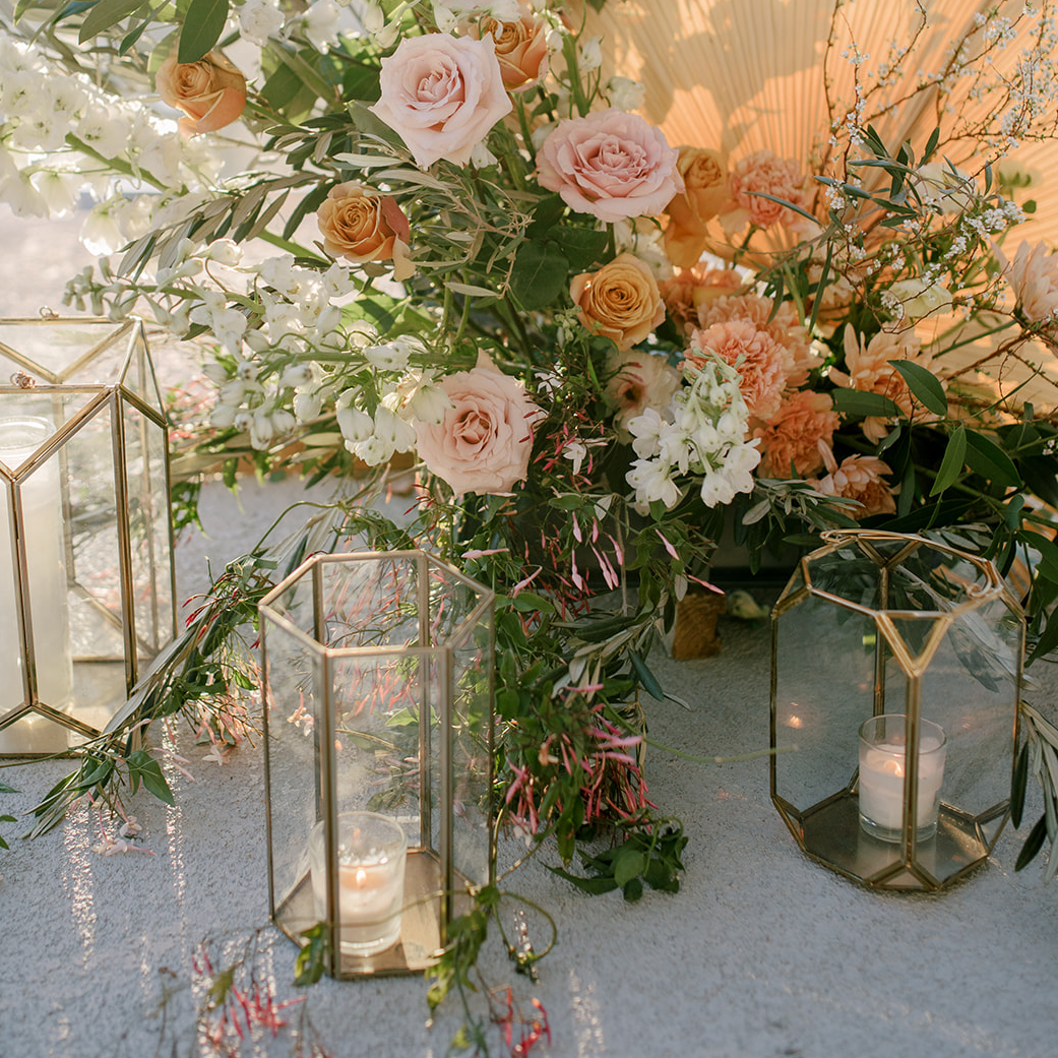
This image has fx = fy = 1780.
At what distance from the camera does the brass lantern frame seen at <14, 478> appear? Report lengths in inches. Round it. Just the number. 35
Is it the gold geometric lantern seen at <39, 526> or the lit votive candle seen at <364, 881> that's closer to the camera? lit votive candle
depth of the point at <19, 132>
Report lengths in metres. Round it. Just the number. 0.96
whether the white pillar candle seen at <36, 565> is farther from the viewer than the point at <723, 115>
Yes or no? No.
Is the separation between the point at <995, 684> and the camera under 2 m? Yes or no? Yes.
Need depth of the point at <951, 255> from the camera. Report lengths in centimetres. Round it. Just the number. 92
